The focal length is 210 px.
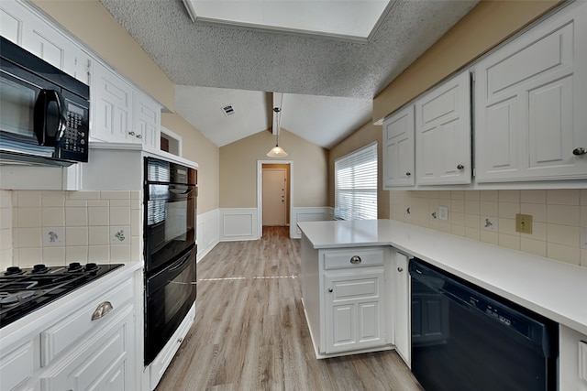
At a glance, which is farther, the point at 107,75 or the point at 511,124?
the point at 107,75

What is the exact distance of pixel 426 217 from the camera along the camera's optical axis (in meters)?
2.03

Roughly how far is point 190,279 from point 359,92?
2.48 m

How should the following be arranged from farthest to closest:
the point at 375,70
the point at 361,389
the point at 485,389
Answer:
the point at 375,70, the point at 361,389, the point at 485,389

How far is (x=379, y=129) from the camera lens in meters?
3.05

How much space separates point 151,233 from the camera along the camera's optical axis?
1.27 m

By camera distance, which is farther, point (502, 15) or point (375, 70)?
point (375, 70)

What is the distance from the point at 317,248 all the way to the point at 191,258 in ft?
3.72

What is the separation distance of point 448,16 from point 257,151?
4606 millimetres

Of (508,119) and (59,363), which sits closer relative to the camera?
(59,363)

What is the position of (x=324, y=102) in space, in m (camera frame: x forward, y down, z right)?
(3.31, -1.45, 0.48)

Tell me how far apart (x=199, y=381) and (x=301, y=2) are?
253 cm

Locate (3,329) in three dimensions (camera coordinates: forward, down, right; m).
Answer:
(0.60, 0.37, -0.81)

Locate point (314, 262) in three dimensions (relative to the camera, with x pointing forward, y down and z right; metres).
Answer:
(1.66, 0.52, 0.16)

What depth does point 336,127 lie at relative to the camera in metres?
4.16

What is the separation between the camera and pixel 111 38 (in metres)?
1.35

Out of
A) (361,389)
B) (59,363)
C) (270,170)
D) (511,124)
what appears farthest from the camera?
(270,170)

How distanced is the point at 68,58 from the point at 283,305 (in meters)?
2.52

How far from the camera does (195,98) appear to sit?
115 inches

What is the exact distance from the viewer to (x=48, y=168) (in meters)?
1.04

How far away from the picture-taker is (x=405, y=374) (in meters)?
1.45

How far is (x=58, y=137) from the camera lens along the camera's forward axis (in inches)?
33.4

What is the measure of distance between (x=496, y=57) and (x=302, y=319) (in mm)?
2376
